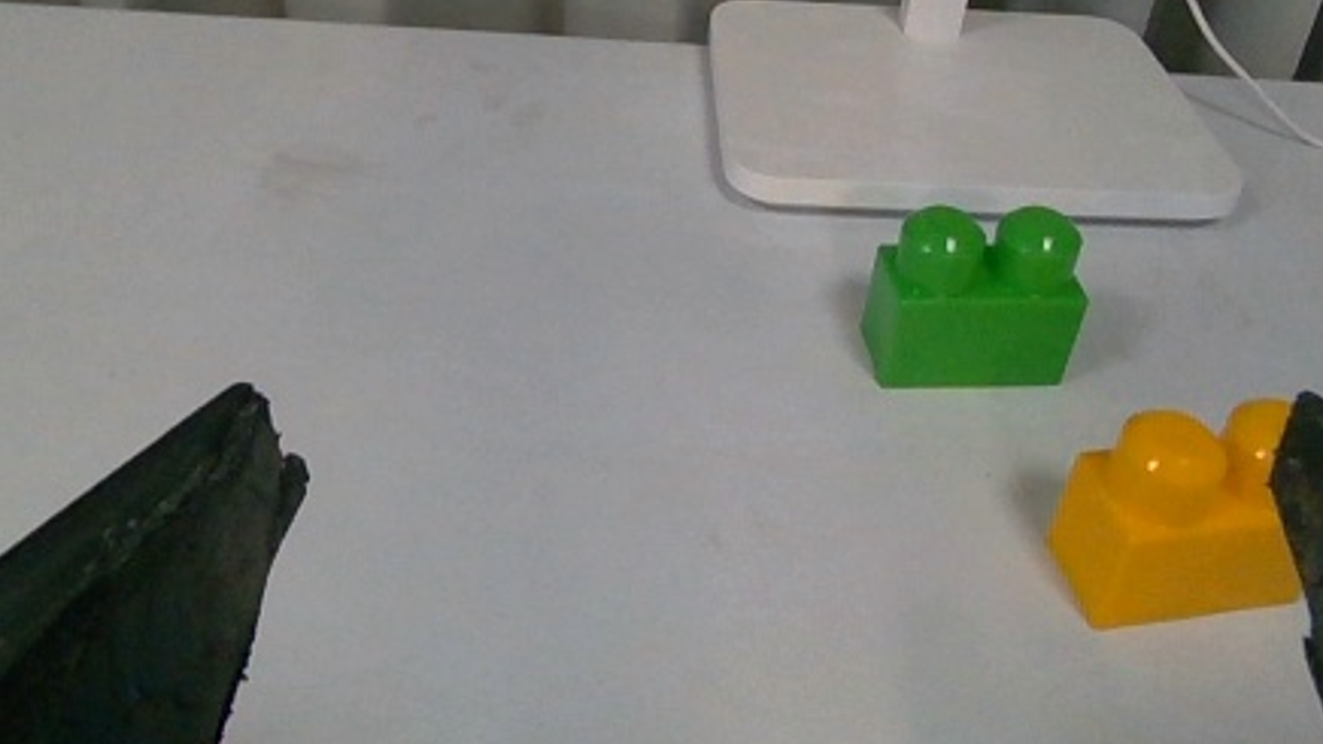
**Is the lamp stand or the green brick the nearer one?**
The green brick

**From this photo, how wide is the green brick?**
7.0 cm

**I'd like the distance from the camera to the yellow block.**
31.1 cm

